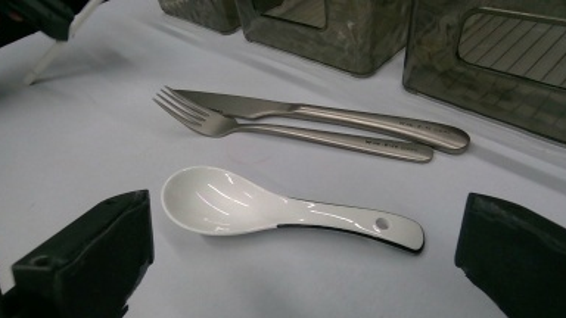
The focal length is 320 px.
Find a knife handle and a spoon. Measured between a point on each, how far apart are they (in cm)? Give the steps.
Knife handle: pixel (441, 136), depth ≈ 18.4 cm
Spoon: pixel (215, 203), depth ≈ 18.1 cm
Offset in the image plane ≈ 13.5 cm
Depth offset = 18.4 − 18.1 = 0.3 cm
Total distance = √(offset in the image plane² + depth offset²) = √(13.5² + 0.3²) = 13.5 cm
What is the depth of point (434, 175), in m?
0.172
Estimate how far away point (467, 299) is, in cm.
12.9
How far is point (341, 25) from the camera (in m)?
0.224
